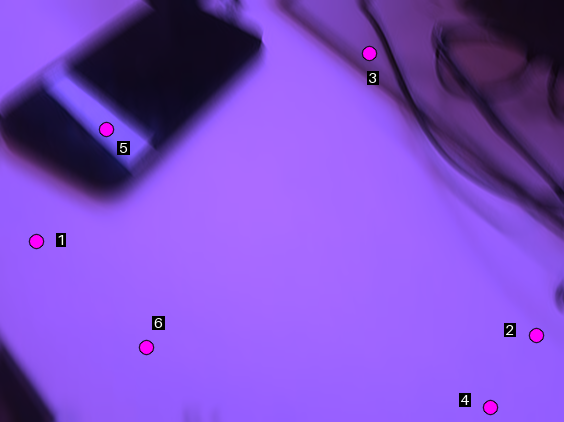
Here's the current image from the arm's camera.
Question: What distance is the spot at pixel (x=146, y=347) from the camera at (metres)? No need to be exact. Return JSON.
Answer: {"answer_m": 0.29}

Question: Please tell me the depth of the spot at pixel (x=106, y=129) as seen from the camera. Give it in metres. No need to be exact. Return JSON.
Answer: {"answer_m": 0.34}

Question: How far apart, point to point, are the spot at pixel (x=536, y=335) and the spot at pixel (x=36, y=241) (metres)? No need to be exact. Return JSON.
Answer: {"answer_m": 0.25}

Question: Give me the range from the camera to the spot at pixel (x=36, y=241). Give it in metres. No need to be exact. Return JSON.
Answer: {"answer_m": 0.31}

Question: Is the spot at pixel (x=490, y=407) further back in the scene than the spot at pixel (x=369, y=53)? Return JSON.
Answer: {"answer": false}

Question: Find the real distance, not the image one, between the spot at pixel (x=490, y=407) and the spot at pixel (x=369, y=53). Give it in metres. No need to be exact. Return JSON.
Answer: {"answer_m": 0.23}

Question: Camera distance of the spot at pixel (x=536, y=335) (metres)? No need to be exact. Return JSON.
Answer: {"answer_m": 0.33}

